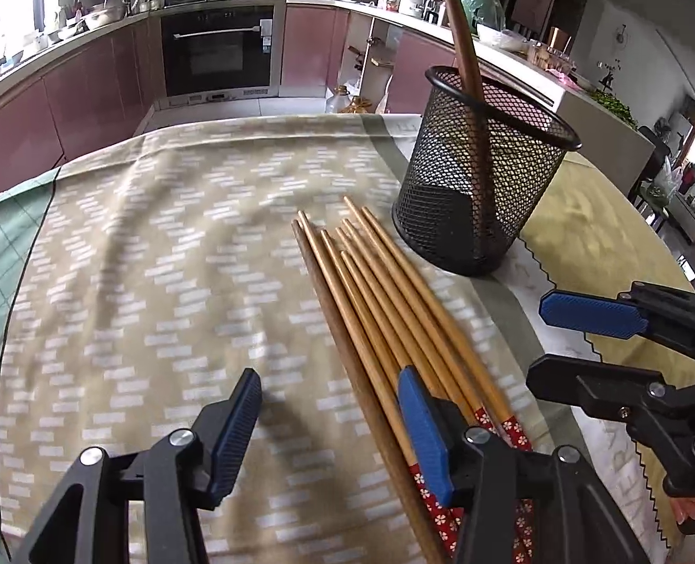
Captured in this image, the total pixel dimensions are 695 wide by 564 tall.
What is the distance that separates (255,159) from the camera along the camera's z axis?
22.1 cm

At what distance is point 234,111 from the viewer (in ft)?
6.027

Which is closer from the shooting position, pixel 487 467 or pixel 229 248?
pixel 487 467

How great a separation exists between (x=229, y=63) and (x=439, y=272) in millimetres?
2317

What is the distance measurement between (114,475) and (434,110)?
18.6cm

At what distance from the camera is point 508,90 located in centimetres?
16.0

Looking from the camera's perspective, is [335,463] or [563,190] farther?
[563,190]

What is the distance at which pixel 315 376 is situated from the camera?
0.130 meters

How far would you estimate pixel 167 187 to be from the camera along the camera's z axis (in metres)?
0.186

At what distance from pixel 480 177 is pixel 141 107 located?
2.167 m

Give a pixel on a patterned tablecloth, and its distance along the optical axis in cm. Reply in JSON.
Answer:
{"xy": [158, 247], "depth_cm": 15.7}

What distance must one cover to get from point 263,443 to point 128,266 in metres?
0.116

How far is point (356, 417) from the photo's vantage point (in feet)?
0.401

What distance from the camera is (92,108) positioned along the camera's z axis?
0.860 m

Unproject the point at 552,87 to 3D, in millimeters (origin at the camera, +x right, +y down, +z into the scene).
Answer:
(434, -408, 485)

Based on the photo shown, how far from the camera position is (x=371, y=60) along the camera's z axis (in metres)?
1.385

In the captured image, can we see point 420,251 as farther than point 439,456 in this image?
Yes

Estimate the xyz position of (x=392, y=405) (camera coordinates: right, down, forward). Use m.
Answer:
(0.019, 0.050, 0.124)
